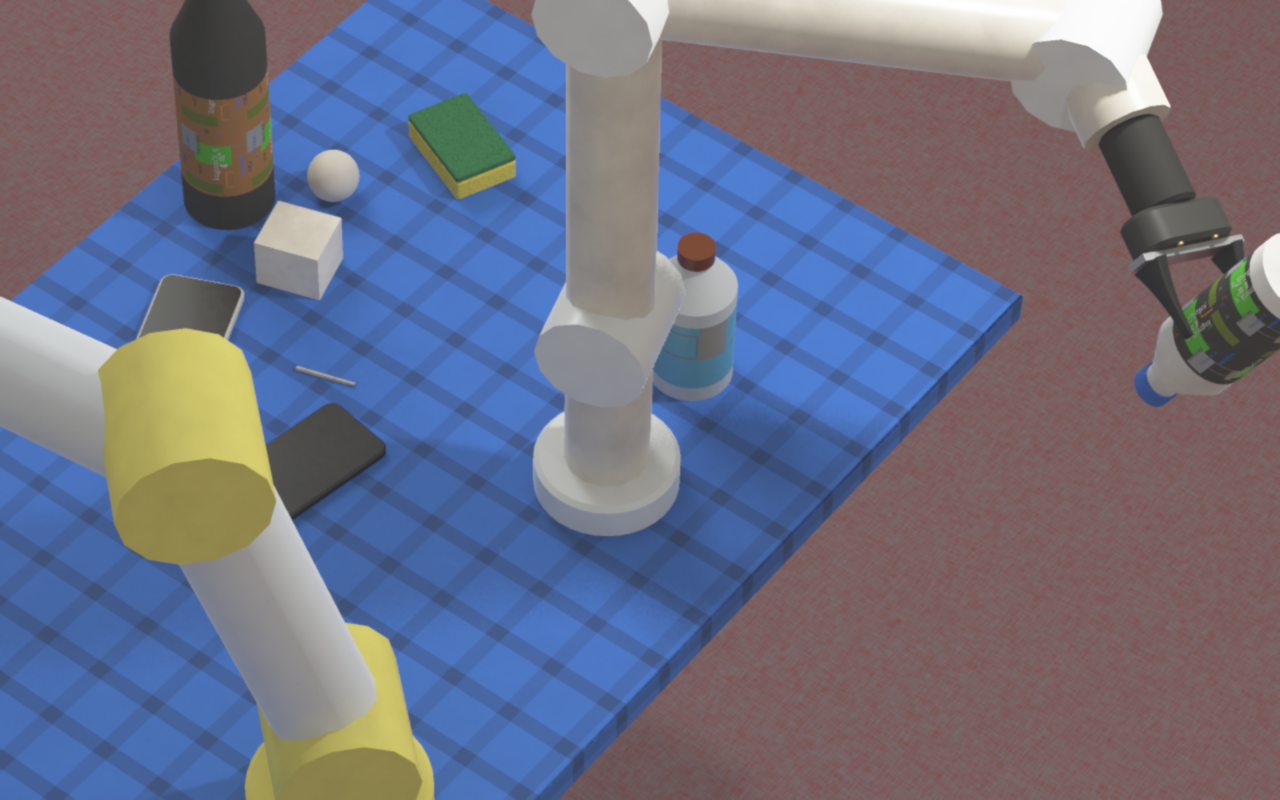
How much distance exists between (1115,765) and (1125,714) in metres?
0.063

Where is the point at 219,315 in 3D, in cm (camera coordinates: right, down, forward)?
(-33.8, -6.8, 331.5)

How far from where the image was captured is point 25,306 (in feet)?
10.919

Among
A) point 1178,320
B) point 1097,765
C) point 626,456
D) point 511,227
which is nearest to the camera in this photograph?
point 1178,320

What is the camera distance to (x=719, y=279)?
3.206 m

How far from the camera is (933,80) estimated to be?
461.3 cm

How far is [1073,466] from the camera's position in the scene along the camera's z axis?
4.245 metres

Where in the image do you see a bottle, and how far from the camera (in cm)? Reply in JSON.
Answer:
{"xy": [700, 325], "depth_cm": 321.1}

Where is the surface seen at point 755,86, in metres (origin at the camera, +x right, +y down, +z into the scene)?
(0.129, -0.349, 4.600)

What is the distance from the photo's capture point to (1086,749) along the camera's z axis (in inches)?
157.78

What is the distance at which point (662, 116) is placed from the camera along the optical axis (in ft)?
11.442

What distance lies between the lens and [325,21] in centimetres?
465.3

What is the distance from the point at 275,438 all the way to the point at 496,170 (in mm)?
331

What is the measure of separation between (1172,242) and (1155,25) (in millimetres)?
175

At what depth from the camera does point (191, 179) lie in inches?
132.25

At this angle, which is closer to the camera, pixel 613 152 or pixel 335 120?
pixel 613 152

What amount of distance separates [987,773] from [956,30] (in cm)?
128.5

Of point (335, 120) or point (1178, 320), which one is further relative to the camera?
point (335, 120)
